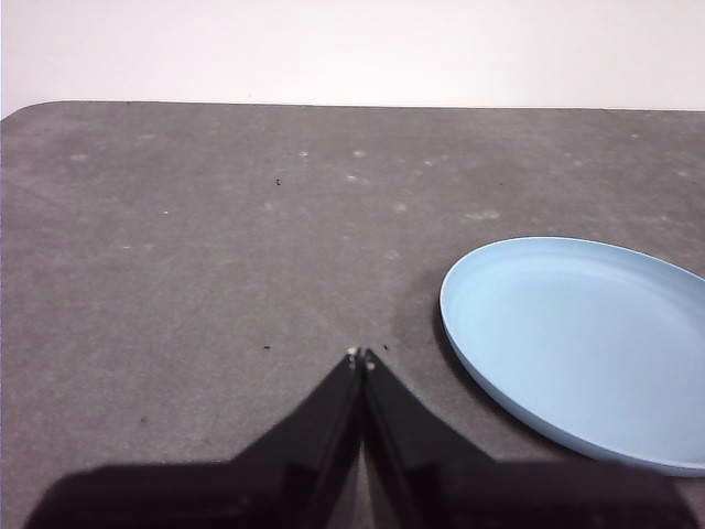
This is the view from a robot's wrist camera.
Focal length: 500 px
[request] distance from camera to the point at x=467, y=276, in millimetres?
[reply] Estimated at 349 mm.
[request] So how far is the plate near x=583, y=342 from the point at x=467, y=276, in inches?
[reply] About 3.3 in.
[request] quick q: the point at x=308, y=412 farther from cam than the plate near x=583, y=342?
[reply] no
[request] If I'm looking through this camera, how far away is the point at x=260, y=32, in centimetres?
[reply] 69.0 cm from the camera.
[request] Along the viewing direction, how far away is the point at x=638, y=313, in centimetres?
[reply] It's 34.4 cm away.
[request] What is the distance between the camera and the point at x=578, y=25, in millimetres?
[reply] I'd estimate 733 mm.
